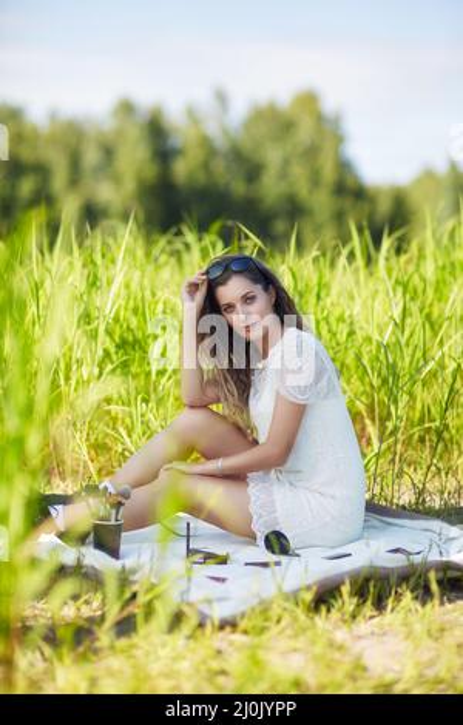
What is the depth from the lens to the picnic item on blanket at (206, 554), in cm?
254.6
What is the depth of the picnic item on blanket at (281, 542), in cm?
258.0
